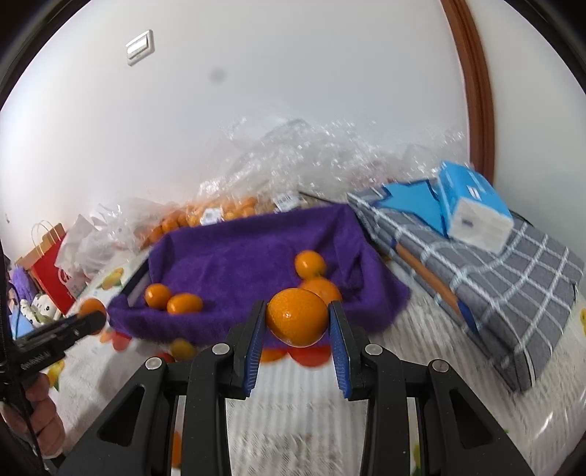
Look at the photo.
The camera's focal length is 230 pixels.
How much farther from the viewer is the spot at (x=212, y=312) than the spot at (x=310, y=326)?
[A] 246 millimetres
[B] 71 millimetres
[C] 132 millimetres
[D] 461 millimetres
C
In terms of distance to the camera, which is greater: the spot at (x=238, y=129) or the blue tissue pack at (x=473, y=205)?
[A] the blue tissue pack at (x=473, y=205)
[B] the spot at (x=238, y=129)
B
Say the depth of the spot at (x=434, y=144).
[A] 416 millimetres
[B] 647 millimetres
A
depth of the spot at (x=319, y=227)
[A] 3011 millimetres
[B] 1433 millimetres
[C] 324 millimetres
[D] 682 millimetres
C
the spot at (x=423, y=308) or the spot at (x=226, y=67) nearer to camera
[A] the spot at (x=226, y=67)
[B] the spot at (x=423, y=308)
B
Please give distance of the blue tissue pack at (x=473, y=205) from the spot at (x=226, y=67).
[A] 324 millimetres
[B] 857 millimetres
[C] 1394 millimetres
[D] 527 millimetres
D
